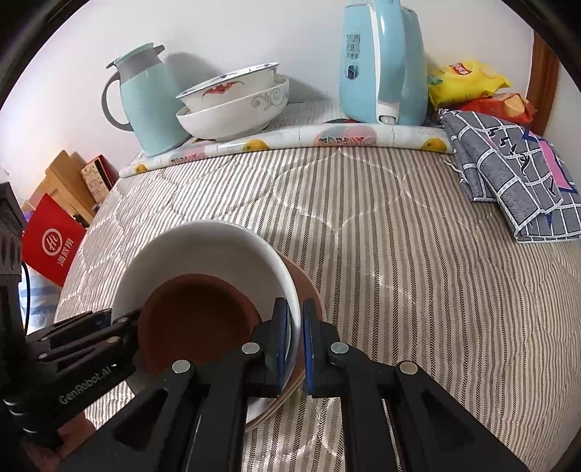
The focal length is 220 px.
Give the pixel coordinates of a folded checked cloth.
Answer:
(508,175)

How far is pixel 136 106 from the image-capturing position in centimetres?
27.3

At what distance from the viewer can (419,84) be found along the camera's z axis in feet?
0.713

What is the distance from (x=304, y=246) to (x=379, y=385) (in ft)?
0.494

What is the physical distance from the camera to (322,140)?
0.266 m

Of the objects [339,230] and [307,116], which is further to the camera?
[307,116]

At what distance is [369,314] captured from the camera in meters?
0.161

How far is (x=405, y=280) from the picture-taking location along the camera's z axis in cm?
16.9

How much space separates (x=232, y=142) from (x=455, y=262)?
0.316 meters

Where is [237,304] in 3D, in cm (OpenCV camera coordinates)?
(-3.2, 3.2, 12.0)

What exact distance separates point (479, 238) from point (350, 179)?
15.9 centimetres

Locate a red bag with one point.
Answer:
[50,243]

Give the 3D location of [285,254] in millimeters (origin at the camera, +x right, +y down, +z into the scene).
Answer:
(-8, 6, 202)

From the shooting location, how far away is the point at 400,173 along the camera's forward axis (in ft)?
0.769

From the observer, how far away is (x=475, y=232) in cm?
17.8

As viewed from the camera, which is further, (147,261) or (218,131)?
(218,131)

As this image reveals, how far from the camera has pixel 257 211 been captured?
0.777 feet

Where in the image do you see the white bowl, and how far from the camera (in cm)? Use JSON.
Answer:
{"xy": [203, 250], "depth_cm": 14.4}

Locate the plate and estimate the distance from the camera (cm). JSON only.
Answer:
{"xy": [304, 286], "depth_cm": 15.9}

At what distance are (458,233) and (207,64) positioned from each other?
0.522 meters

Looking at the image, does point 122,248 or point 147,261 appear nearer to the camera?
point 147,261

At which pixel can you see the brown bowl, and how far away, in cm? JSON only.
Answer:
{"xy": [196, 320], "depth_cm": 11.9}
